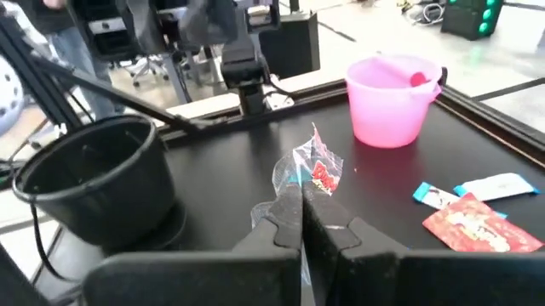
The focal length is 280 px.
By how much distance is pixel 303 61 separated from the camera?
102.28 inches

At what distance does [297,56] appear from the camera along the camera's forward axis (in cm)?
258.9

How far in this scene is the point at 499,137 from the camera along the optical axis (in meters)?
0.446

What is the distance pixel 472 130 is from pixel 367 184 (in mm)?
229

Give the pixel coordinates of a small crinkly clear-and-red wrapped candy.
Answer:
[311,170]

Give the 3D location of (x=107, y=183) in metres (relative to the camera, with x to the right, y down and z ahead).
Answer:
(-0.188, 0.037, 0.315)

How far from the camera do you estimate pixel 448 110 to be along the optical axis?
0.532 m

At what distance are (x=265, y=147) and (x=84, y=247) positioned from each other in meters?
0.331

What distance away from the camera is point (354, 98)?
45.0 centimetres

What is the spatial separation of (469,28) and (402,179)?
3.279 m

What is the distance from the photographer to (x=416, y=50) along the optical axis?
112.00 inches

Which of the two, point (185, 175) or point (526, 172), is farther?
point (185, 175)

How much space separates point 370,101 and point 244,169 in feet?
0.778

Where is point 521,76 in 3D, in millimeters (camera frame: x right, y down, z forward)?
(1938, -577, 2124)

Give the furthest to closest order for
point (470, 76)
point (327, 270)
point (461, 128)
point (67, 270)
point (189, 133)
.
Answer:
point (470, 76) > point (189, 133) > point (461, 128) > point (67, 270) > point (327, 270)

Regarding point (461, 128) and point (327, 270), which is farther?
point (461, 128)

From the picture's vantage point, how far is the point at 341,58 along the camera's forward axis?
297.1 centimetres

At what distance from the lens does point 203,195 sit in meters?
0.458
